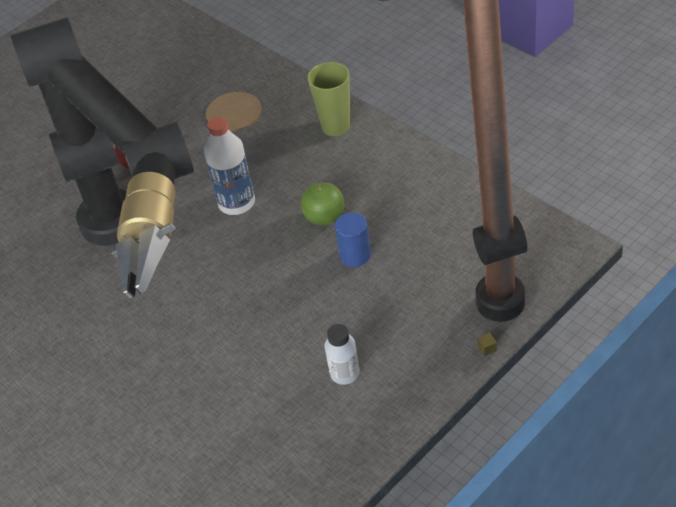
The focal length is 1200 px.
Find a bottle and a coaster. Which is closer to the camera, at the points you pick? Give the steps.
Bottle: at (341, 355), depth ≈ 167.0 cm
Coaster: at (235, 110), depth ≈ 212.8 cm
Depths: 167.0 < 212.8
Answer: bottle
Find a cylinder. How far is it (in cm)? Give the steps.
Pixel: (353, 239)
Opposite edges: (348, 212), (357, 265)
Span in the image = √((357 − 348)² + (265 − 212)²) = 54 px
Actual span ≈ 8.4 cm
Distance from the camera = focal length × actual span ÷ span in the image = 1200 × 8.4 ÷ 54 = 186.7 cm
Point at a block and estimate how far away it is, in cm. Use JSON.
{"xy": [486, 344], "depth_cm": 171.4}
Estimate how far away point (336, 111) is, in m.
2.013
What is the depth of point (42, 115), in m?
2.181
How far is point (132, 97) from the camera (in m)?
2.188
